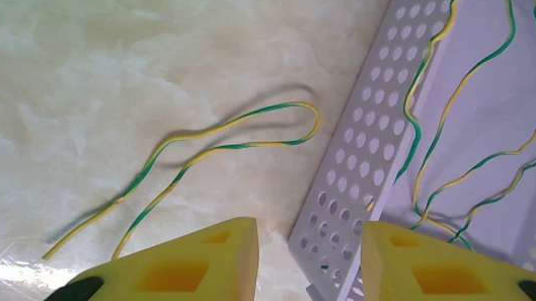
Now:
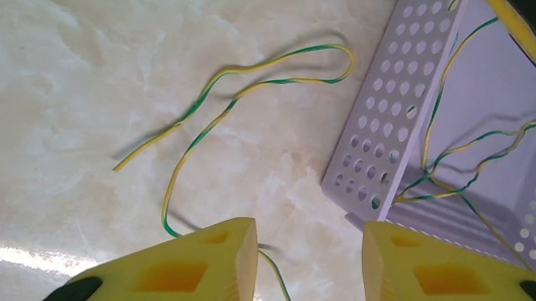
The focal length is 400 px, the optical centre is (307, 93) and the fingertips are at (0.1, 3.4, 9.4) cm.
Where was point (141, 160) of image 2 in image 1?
[79, 241]
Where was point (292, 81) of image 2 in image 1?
[249, 145]
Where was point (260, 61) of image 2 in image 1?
[214, 123]
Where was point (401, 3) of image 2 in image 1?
[377, 45]
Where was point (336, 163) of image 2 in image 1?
[303, 224]
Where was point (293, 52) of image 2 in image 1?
[251, 112]
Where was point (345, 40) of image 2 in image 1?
[312, 92]
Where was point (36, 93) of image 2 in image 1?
out of view
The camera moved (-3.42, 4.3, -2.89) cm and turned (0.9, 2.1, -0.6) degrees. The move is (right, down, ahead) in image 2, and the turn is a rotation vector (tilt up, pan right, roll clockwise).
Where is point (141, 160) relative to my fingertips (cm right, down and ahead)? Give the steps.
Match in image 1: (79, 241)
Lens distortion: small
Without the rotation = (79, 241) rotated by (-0.9, -2.1, 0.6) degrees = (56, 249)
Parallax in y = 249 - 160 = 89 px
Pixels from centre = 249 - 93 = 156 px
Depth = (focal length * move down - pixels from centre * move ahead) / parallax = (400 * 4.3 - 156 * (-2.89)) / 89 = (1720 - (-450.84)) / 89 = 2170.84 / 89 = 24.4 cm
Right of the camera = (x - centre x) * depth / focal length = (141 - 307) * 24.4 / 400 = -10.1 cm
Down from the camera = (y - centre y) * depth / focal length = (160 - 93) * 24.4 / 400 = 4.1 cm
From the fingertips = (right, down, depth) - fingertips = (-10.1, 4.1, 24.4) - (0.1, 3.4, 9.4) = (-10.2, 0.7, 15.0) cm
Between the fingers? no
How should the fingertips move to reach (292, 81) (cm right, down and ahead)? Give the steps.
Match in image 1: (249, 145)
Lens distortion: small
Without the rotation = (249, 145) rotated by (-0.9, -2.1, 0.6) degrees = (233, 151)
Parallax in y = 151 - 81 = 70 px
Pixels from centre = 151 - 93 = 58 px
Depth = (focal length * move down - pixels from centre * move ahead) / parallax = (400 * 4.3 - 58 * (-2.89)) / 70 = (1720 - (-167.62)) / 70 = 1887.62 / 70 = 27.0 cm
Right of the camera = (x - centre x) * depth / focal length = (292 - 307) * 27.0 / 400 = -1.0 cm
Down from the camera = (y - centre y) * depth / focal length = (81 - 93) * 27.0 / 400 = -0.8 cm
From the fingertips = (right, down, depth) - fingertips = (-1.0, -0.8, 27.0) - (0.1, 3.4, 9.4) = (-1.1, -4.2, 17.6) cm
Between the fingers? no
